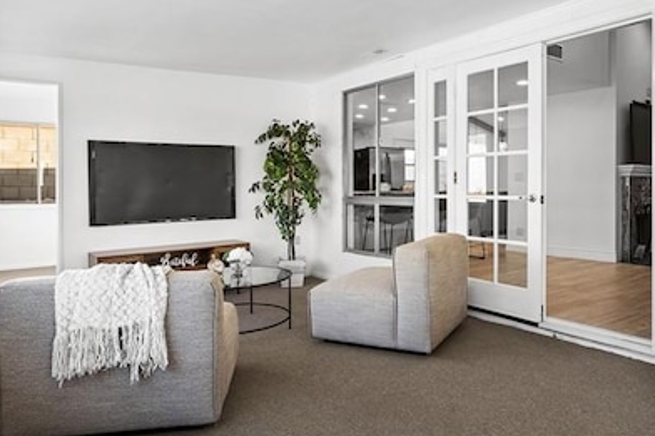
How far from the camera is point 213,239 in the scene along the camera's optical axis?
6032mm

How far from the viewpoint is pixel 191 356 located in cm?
239

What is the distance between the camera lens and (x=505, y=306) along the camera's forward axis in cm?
406

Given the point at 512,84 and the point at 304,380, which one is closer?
the point at 304,380

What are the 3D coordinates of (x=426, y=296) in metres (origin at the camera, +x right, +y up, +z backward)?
(0.61, -0.48, -3.32)

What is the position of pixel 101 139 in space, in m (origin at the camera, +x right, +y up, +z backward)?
(-2.16, 0.77, -5.44)

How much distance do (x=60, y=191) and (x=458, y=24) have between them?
3.84 metres

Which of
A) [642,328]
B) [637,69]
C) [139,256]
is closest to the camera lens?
[642,328]

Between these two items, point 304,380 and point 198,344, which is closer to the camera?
point 198,344

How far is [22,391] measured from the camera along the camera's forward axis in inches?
91.5

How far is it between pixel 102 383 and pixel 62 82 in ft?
12.5

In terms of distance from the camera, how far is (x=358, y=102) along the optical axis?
5.88 m

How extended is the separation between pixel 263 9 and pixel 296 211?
8.65 ft

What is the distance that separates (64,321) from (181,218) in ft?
11.9

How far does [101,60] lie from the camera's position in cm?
535

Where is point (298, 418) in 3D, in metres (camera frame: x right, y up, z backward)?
(-0.13, -0.91, -2.56)

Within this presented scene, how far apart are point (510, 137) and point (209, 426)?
281 cm

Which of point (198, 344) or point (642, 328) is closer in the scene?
point (198, 344)

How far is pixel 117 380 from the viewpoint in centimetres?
236

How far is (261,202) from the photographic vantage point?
6.24 m

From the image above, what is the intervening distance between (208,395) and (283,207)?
3662 mm

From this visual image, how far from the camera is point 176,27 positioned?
4.25m

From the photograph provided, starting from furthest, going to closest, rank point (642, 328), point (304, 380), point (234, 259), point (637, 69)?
1. point (637, 69)
2. point (234, 259)
3. point (642, 328)
4. point (304, 380)
